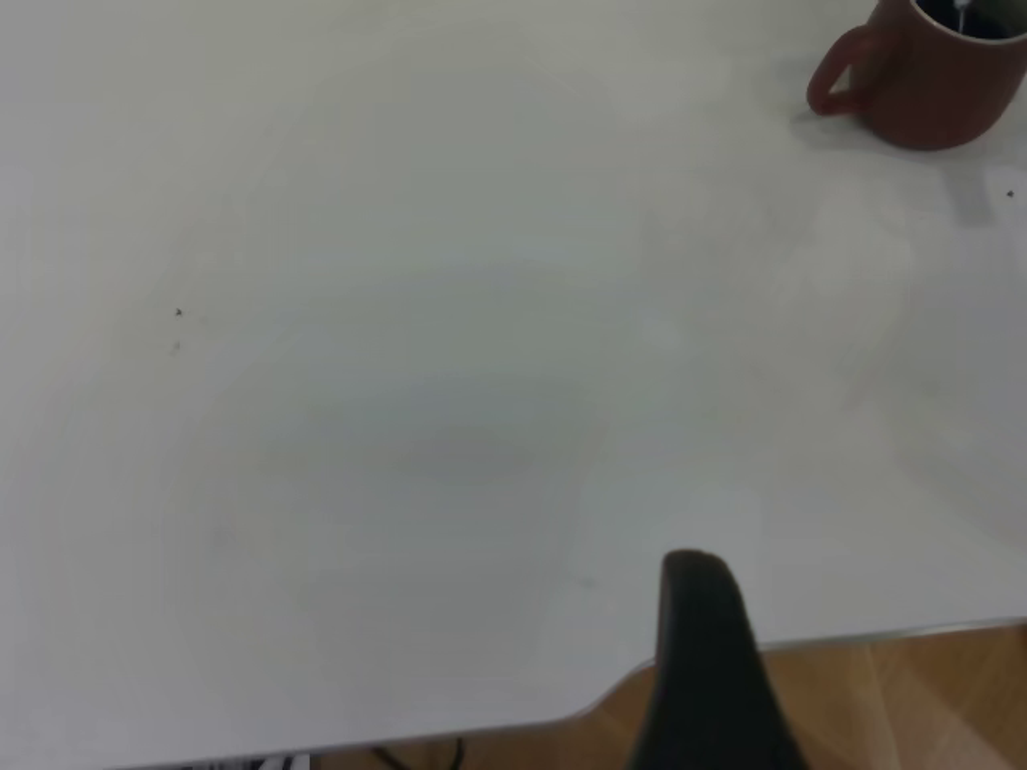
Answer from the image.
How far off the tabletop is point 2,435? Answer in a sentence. It's 0.0 in up.
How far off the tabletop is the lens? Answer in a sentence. It's 18.2 in up.
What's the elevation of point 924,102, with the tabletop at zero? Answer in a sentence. It's 1.8 in up.
